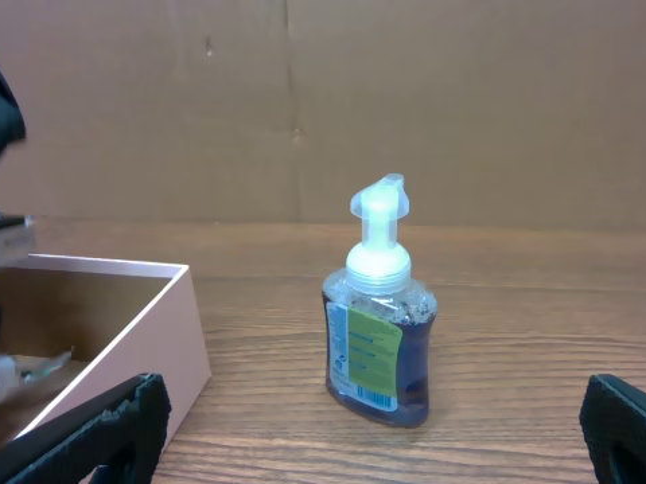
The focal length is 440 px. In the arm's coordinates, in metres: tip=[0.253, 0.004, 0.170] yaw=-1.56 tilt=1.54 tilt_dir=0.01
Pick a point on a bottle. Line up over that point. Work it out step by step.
Bottle: at (380, 304)
Spot straight below the gripper: below the image
Error right in the image ≈ 0.006 m
Error up in the image ≈ 0.160 m
Image right, in the arm's axes = (cos(yaw), sin(yaw)) = (cos(-1.56), sin(-1.56)) = (0.011, -1.000)
Image up, in the arm's axes = (-sin(yaw), cos(yaw)) = (1.000, 0.011)
Move = error right * image right + error up * image up = 0.006 * (0.011, -1.000) + 0.160 * (1.000, 0.011) = (0.160, -0.004) m
Goal = tip + move = (0.253, 0.004) + (0.160, -0.004) = (0.413, 0.000) m
Length of the move = sqrt(0.160^2 + (-0.004)^2) = 0.160 m
Lined up before moving (within 0.02 m)? 0.160 >= 0.02, so no
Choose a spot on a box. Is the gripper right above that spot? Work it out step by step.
Box: at (108, 308)
Spot straight below the gripper: below the image
Error right in the image ≈ -0.202 m
Error up in the image ≈ 0.203 m
Image right, in the arm's axes = (cos(yaw), sin(yaw)) = (cos(-1.56), sin(-1.56)) = (0.011, -1.000)
Image up, in the arm's axes = (-sin(yaw), cos(yaw)) = (1.000, 0.011)
Move = error right * image right + error up * image up = -0.202 * (0.011, -1.000) + 0.203 * (1.000, 0.011) = (0.201, 0.204) m
Goal = tip + move = (0.253, 0.004) + (0.201, 0.204) = (0.454, 0.208) m
Length of the move = sqrt(0.201^2 + 0.204^2) = 0.286 m
Lined up (within 0.02 m)? 0.286 >= 0.02, so no
